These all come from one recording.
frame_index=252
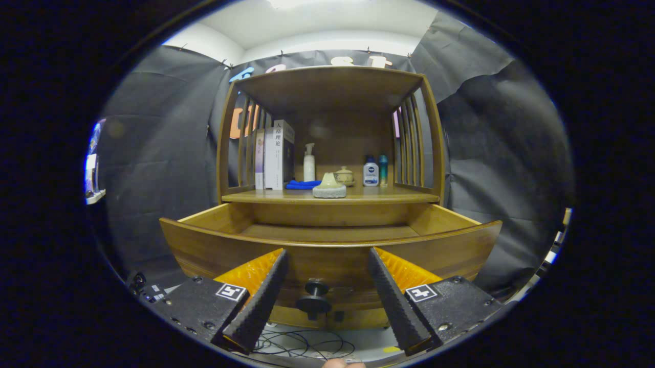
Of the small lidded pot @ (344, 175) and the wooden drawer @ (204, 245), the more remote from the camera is the small lidded pot.
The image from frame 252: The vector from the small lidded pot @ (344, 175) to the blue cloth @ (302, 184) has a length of 0.161 metres.
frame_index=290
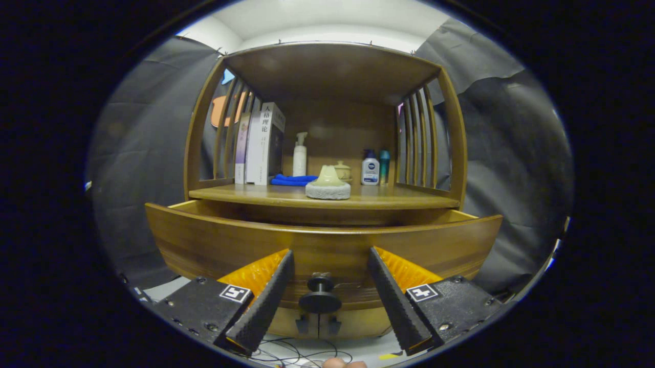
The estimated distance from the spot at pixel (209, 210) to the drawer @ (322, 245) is 0.271 metres.
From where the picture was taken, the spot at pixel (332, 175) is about 0.267 metres away.
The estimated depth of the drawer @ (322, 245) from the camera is 0.143 metres.
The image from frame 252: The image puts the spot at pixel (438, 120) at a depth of 0.311 metres.
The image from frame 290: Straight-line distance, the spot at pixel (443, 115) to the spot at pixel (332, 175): 1.005 metres.
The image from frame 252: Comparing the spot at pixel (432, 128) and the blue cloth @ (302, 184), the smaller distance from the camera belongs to the spot at pixel (432, 128).
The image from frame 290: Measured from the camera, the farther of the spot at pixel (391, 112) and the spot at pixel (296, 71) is the spot at pixel (391, 112).
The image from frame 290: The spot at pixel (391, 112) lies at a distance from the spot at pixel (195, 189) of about 0.699 metres.
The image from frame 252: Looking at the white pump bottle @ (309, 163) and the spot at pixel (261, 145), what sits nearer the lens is the spot at pixel (261, 145).
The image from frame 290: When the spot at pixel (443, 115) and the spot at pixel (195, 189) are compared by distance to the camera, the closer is the spot at pixel (195, 189).
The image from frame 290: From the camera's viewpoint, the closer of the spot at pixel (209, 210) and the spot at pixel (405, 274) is the spot at pixel (405, 274).
